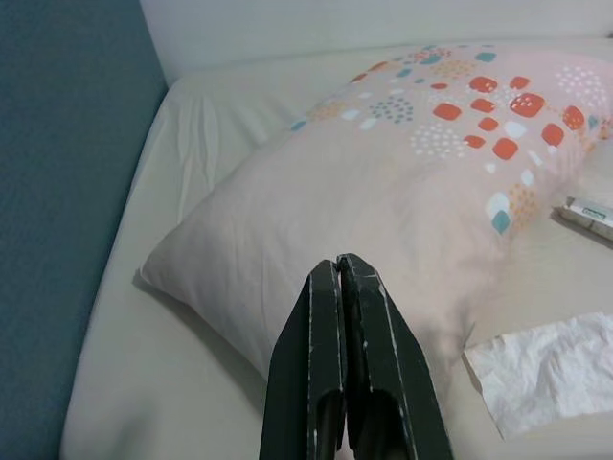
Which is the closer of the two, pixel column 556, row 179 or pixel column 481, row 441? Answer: Pixel column 481, row 441, it seems.
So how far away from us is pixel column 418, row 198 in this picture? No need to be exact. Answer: Close to 359 mm.
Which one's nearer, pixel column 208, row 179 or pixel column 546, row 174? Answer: Pixel column 546, row 174, I think.
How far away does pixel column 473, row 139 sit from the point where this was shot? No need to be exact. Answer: 391 mm, roughly.
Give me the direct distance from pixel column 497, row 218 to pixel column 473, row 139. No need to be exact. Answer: ~92 mm
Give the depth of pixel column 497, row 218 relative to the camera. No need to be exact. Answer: It's 348 mm away.
